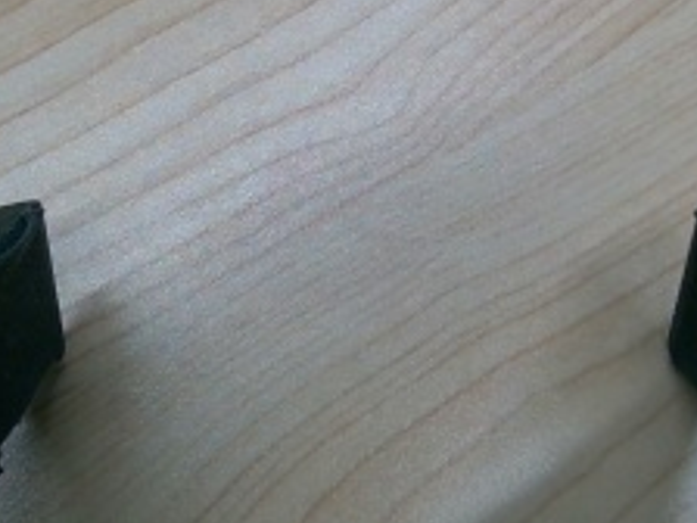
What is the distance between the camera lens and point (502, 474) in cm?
9.2

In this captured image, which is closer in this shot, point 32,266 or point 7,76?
point 32,266

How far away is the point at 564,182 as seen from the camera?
10.9 cm

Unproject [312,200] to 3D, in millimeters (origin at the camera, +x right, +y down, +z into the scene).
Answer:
(-6, -10, 106)

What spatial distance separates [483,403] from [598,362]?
0.059 feet

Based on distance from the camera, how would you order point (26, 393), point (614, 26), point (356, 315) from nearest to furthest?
point (26, 393) → point (356, 315) → point (614, 26)

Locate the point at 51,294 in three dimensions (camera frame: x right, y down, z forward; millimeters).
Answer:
(-37, 4, 83)

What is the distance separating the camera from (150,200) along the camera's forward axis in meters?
0.104

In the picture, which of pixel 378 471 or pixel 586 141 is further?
pixel 586 141

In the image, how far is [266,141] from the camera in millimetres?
109

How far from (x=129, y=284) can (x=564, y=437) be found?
6.6 centimetres

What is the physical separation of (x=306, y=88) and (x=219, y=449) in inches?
2.36

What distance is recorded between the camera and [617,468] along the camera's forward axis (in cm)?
9.3

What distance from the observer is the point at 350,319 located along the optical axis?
0.324ft

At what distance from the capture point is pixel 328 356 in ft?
0.317

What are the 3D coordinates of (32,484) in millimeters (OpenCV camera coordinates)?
(-42, 29, 88)

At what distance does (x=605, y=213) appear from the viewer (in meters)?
0.107

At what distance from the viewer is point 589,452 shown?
0.093 m

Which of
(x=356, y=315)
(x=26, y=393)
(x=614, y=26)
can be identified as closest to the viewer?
(x=26, y=393)

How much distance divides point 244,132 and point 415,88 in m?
0.030

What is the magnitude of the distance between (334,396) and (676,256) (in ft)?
0.186
